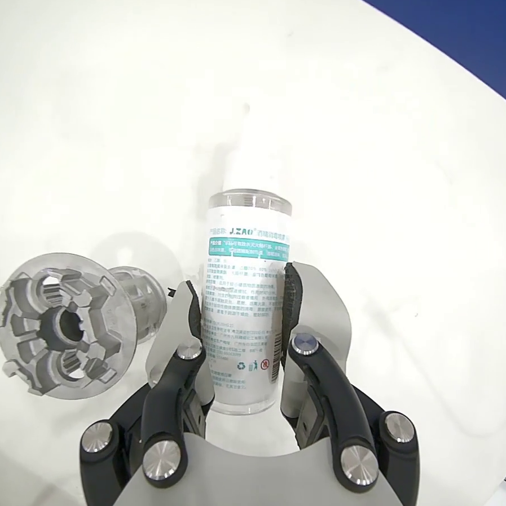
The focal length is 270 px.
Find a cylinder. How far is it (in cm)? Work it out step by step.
Location: (247, 223)
Opposite edges: (239, 413), (250, 190)
Size in pixels = √((250 - 239)² + (413 - 190)²) = 223 px
True size ≈ 9.4 cm
Distance from the camera = focal length · true size / size in pixels = 270 · 9.4 / 223 = 11.4 cm
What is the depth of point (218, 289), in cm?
11.3
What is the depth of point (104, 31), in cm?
14.5
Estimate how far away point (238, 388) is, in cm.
11.4
